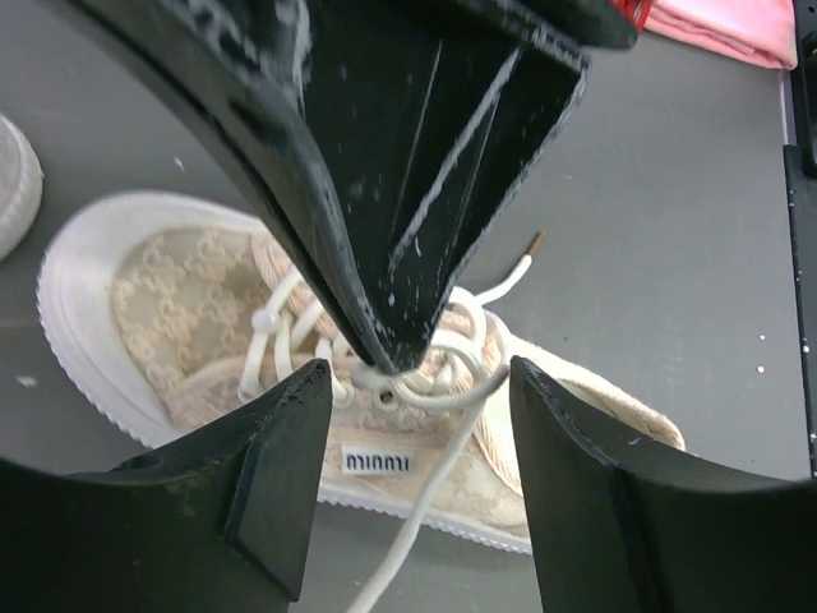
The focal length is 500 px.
The shoe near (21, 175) stays put; if you carried the small white side label there, would you move it right or left across the image? Answer: left
If the gripper travels 4 cm the way it's pointing, do its fingertips pass the point level with the shoe? Answer: no
